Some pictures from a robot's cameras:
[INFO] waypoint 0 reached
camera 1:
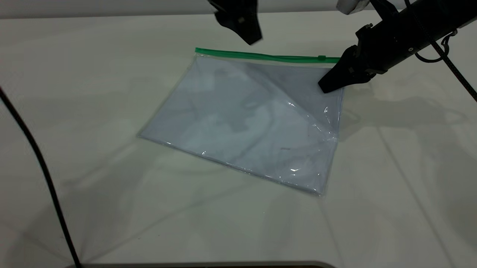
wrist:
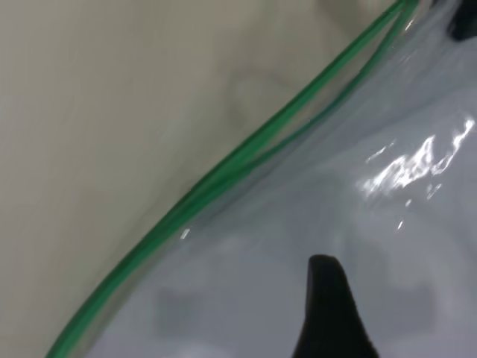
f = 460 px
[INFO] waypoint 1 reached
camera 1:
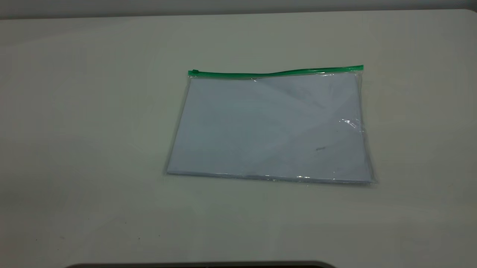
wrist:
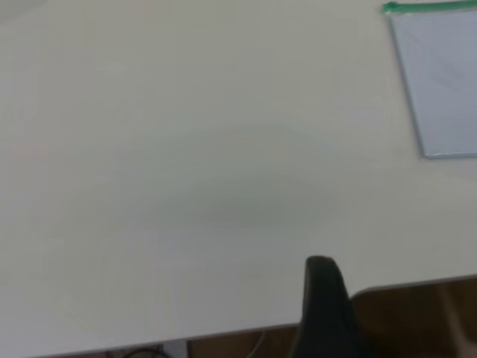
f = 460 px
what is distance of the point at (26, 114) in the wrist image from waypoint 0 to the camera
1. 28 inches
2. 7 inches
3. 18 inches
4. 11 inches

4

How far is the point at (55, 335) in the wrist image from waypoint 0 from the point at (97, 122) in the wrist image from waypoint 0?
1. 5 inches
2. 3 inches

1

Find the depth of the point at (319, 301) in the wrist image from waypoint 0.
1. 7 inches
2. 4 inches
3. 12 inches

2

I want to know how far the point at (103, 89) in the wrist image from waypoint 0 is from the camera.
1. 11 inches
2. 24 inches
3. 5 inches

1

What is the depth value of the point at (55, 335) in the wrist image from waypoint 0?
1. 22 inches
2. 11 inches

2

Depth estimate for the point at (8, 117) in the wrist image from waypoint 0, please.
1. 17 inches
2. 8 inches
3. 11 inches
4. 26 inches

3

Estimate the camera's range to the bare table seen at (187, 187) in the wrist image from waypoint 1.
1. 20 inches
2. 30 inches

1

